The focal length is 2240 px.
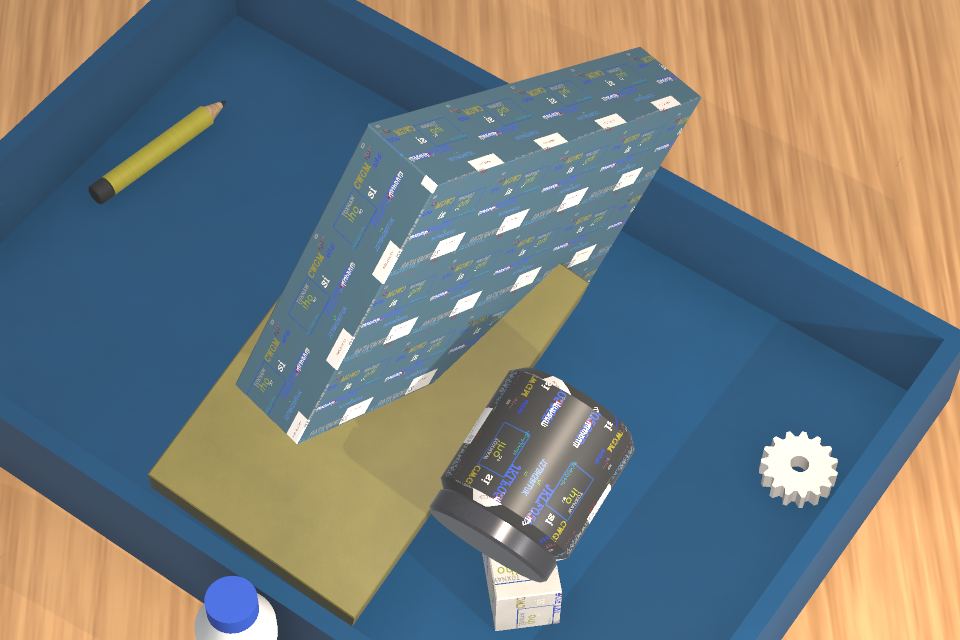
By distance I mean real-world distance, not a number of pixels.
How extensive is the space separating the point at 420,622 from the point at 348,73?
44.0cm

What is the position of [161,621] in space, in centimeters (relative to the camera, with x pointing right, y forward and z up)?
(-19.5, 137.0, -18.5)

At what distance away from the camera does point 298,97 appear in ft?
5.259

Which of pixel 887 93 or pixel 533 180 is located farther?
pixel 887 93

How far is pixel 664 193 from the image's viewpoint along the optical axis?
1.476m

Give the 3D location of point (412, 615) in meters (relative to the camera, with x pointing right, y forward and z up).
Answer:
(-0.041, 1.370, -0.181)

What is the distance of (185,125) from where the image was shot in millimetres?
1568

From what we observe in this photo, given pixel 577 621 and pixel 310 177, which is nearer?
pixel 577 621

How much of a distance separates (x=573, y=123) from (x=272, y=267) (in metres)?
0.323

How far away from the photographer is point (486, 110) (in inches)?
48.74

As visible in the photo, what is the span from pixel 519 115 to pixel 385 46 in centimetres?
32.6

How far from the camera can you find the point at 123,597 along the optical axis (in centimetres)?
137.9

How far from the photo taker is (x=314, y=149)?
5.171ft

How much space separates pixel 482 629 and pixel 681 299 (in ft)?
0.922

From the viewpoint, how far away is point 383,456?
1.344m

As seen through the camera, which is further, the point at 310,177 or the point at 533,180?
the point at 310,177

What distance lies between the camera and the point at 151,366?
4.828 feet
